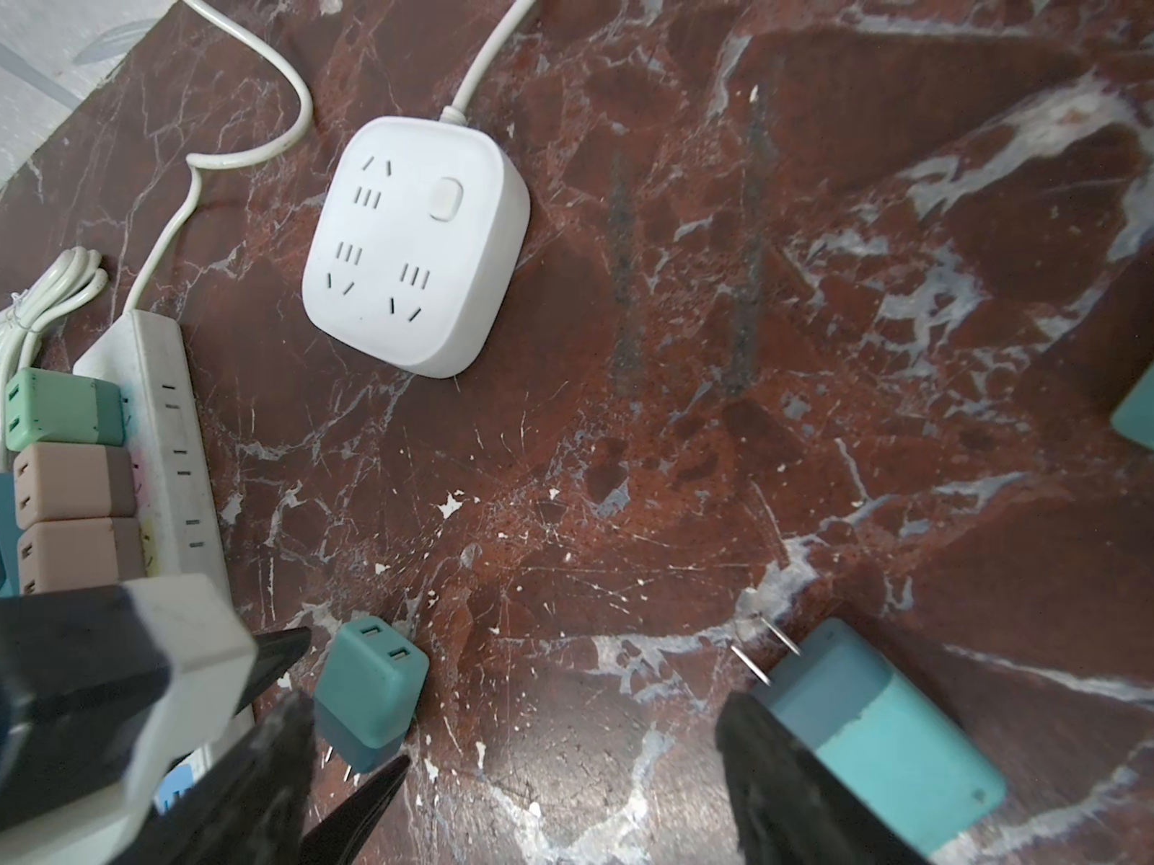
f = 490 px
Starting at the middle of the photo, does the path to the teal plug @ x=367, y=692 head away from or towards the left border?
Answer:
towards
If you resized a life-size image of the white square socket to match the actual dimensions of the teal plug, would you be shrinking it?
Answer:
yes
